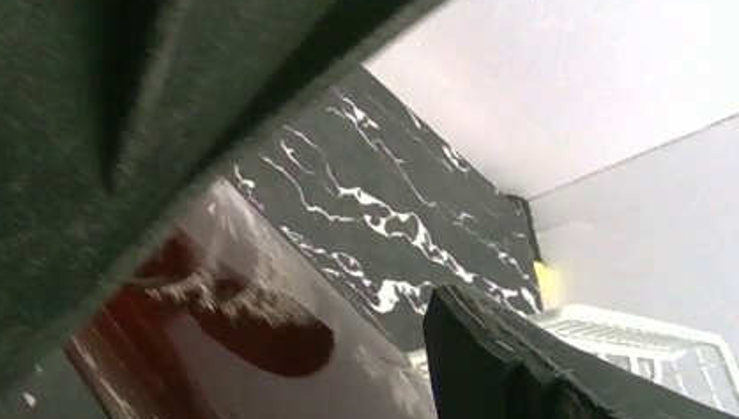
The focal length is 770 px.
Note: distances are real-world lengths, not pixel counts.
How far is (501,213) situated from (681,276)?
146 mm

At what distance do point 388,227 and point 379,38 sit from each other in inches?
15.94

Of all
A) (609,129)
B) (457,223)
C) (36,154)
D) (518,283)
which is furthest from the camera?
(609,129)

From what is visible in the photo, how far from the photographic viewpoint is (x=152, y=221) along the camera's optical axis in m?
0.084

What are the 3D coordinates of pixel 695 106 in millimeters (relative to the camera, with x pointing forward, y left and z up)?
(659, -259, 83)

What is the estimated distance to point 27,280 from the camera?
7.6cm

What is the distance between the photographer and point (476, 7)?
558 mm

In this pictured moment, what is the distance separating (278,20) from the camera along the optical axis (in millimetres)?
77

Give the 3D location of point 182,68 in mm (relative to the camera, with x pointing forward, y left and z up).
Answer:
(70, 18, 13)

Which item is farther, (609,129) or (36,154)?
(609,129)

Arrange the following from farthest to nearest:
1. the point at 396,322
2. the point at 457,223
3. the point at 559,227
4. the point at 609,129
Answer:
1. the point at 559,227
2. the point at 609,129
3. the point at 457,223
4. the point at 396,322

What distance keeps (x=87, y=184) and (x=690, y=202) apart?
2.154 feet

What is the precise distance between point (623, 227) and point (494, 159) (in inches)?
4.79

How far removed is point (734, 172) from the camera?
655 mm

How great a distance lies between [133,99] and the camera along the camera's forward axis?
0.068 m

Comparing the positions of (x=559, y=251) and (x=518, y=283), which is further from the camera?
(x=559, y=251)

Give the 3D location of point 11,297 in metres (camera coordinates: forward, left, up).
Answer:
(0.076, 0.037, -0.009)

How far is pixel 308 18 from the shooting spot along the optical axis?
81mm

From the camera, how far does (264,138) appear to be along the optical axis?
0.086 metres

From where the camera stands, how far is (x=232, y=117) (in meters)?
0.083

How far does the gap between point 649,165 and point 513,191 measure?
0.117m

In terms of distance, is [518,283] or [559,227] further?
[559,227]
